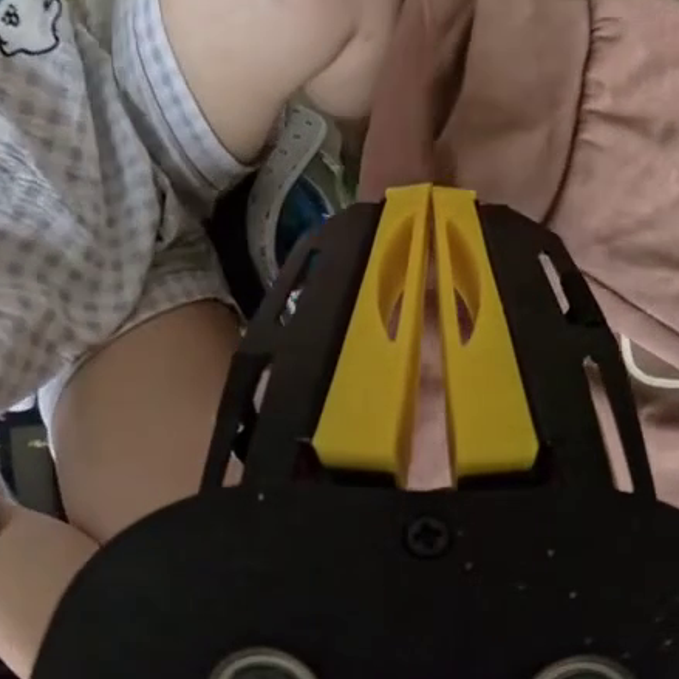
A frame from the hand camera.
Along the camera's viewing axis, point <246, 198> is 21.9 in out.
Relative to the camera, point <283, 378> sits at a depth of 3.1 in.
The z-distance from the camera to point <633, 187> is 6.3 in.
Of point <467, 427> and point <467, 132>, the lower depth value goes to point <467, 427>.
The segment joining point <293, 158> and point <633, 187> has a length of 19.7 in.
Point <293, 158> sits 22.8 in from the camera.
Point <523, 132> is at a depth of 6.9 in.
